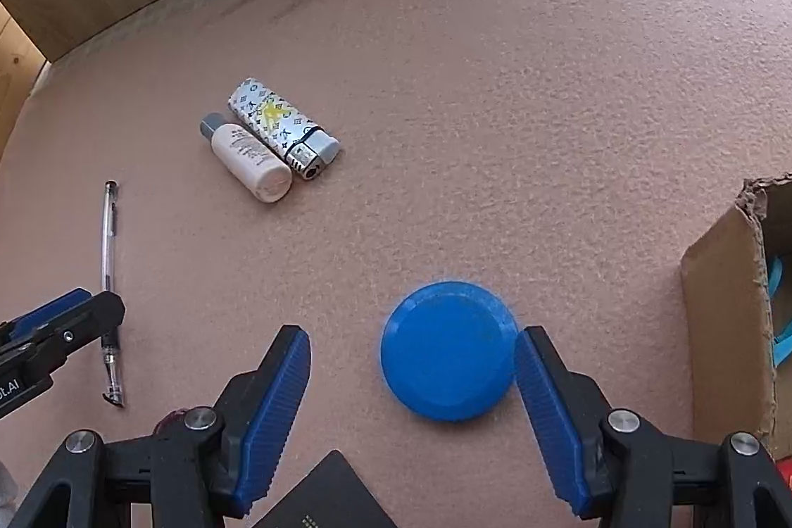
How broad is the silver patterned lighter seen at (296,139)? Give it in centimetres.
2.3 cm

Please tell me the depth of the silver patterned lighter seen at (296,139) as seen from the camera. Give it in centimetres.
19.6 cm

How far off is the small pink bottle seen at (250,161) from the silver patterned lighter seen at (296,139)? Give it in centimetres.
2.4 cm

